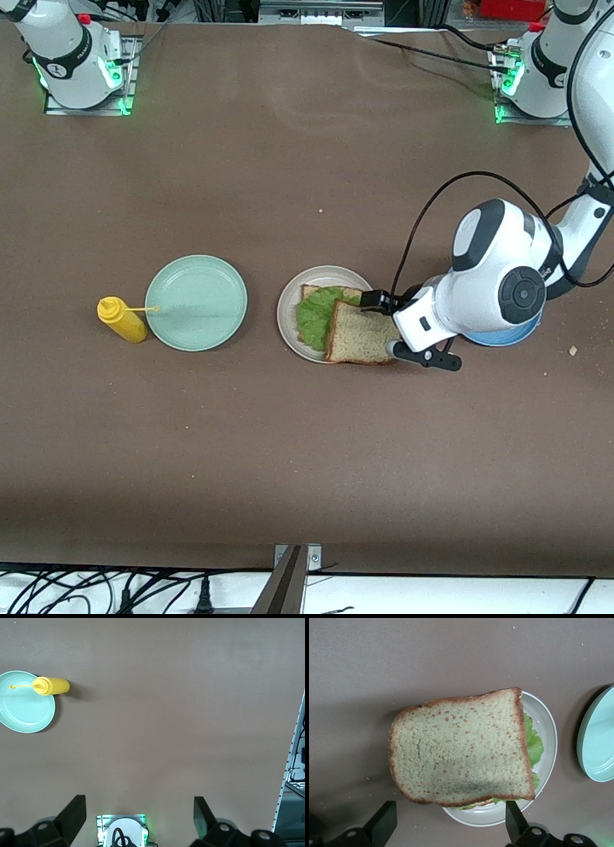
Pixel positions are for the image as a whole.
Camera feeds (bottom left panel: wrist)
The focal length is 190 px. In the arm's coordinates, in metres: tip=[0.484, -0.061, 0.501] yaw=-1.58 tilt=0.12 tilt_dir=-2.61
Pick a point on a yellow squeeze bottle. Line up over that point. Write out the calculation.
Yellow squeeze bottle: at (52, 686)
Going straight down, the gripper lands at: (140, 719)
Gap right in the picture ≈ -0.225 m
Gap up in the picture ≈ 0.111 m
Picture right, in the arm's axes = (cos(yaw), sin(yaw)) = (cos(-1.58), sin(-1.58)) = (-0.009, -1.000)
Picture up, in the arm's axes = (-sin(yaw), cos(yaw)) = (1.000, -0.009)
Move = gap right × picture right + gap up × picture up = -0.225 × (-0.009, -1.000) + 0.111 × (1.000, -0.009) = (0.113, 0.224) m
New position = tip + move = (0.484, -0.061) + (0.113, 0.224) = (0.597, 0.163) m
Length of the move = √(0.113² + 0.224²) = 0.251 m
Lined up before the move (within 0.02 m)? 0.251 ≥ 0.02, so no
